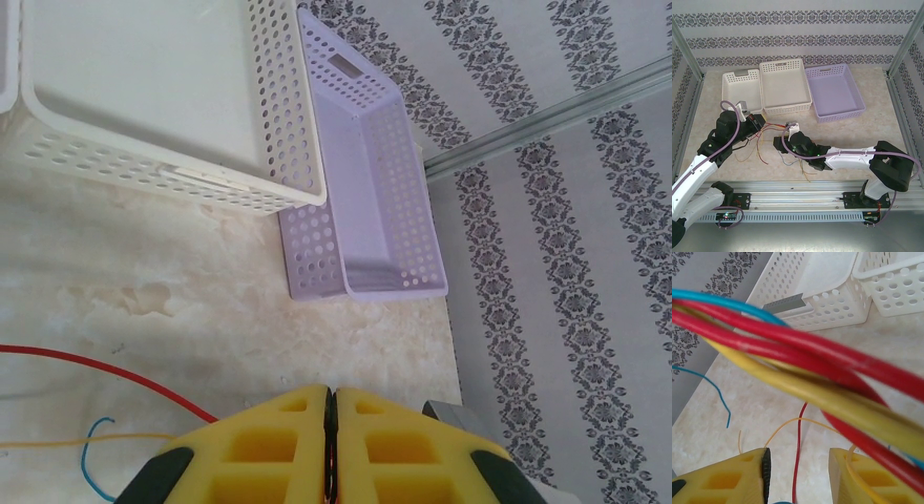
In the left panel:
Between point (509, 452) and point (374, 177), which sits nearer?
point (374, 177)

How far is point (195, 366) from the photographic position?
338mm

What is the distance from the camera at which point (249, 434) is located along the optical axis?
7.0 centimetres

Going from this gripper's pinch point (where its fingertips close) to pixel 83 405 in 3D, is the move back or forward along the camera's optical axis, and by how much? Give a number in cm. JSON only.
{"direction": "forward", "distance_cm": 17.3}

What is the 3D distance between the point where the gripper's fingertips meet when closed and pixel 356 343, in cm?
43.6

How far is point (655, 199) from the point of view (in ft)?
2.207

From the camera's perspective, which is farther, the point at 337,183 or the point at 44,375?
the point at 337,183

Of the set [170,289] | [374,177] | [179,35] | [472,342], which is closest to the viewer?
[170,289]

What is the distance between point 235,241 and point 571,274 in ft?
2.020

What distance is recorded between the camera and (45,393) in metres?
0.252

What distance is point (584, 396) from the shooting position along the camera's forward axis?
2.214 ft

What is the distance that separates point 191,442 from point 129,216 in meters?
0.302

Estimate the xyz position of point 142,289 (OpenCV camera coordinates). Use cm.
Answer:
(-14.5, 2.7, 31.9)

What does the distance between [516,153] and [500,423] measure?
20.71 inches

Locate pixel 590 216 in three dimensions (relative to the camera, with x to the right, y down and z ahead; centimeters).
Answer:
(46.6, -7.1, 73.0)

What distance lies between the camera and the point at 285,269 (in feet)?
1.491

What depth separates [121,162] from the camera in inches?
11.13

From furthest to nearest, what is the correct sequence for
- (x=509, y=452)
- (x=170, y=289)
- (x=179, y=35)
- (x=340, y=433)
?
(x=509, y=452), (x=179, y=35), (x=170, y=289), (x=340, y=433)

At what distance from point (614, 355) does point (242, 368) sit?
2.018 ft

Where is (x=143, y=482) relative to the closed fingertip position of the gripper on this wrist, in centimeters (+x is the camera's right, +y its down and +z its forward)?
(-2.6, -0.4, -3.9)

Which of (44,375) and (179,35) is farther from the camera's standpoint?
(179,35)

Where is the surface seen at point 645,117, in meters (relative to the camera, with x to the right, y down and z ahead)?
(0.549, -0.240, 0.709)

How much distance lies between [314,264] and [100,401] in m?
0.222

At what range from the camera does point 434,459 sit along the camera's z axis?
6.5 centimetres

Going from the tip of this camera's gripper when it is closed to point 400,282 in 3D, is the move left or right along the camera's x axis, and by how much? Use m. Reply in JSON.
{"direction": "right", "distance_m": 0.106}

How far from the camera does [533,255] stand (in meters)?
0.776

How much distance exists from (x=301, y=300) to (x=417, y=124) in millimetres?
525
